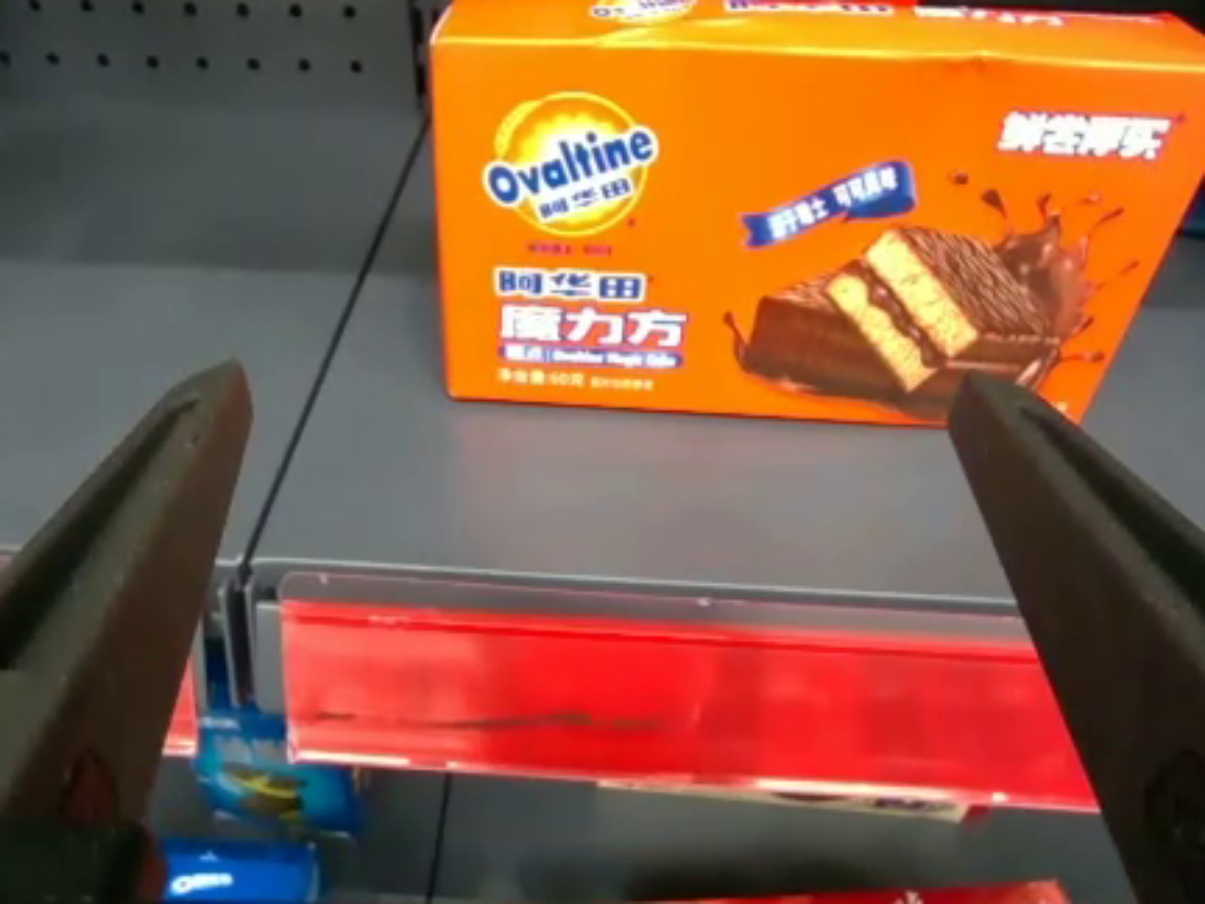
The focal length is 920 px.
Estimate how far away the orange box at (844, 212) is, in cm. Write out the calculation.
Actual size ~ 18.8 cm
Opposite edges: (438, 196), (1174, 225)
Apparent size = sqrt((1174 - 438)**2 + (225 - 196)**2) = 737 px
Distance = focal length * actual size / apparent size = 920 * 18.8 / 737 = 23.5 cm
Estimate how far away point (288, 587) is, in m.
0.222
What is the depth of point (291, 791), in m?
0.560
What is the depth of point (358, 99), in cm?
46.2
